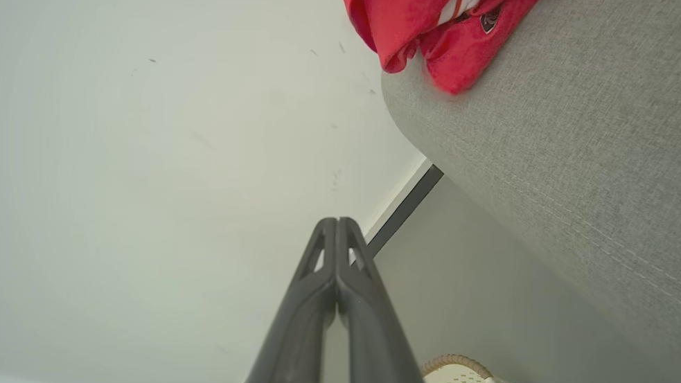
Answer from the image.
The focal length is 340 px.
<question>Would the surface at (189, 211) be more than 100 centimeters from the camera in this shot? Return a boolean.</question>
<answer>False</answer>
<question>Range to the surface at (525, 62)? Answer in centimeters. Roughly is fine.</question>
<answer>23 centimeters.</answer>
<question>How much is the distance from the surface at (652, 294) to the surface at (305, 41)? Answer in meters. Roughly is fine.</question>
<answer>0.56 meters.</answer>
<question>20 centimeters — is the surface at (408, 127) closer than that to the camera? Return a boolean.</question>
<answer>False</answer>
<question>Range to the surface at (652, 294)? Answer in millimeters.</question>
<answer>147 millimeters.</answer>
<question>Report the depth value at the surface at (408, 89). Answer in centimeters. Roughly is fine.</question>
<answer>38 centimeters.</answer>
